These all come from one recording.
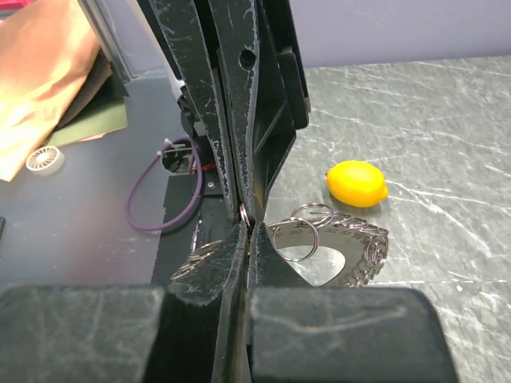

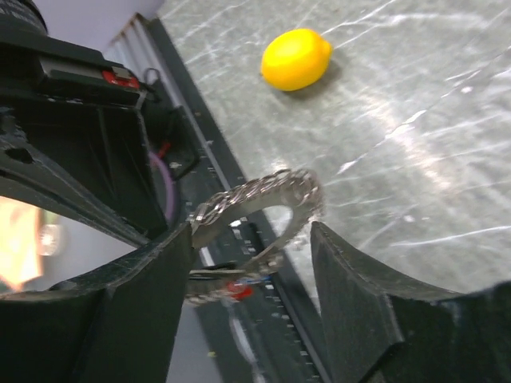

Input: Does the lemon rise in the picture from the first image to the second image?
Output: yes
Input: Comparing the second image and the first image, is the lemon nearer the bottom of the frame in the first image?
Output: yes
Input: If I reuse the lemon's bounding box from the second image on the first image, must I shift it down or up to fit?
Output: down
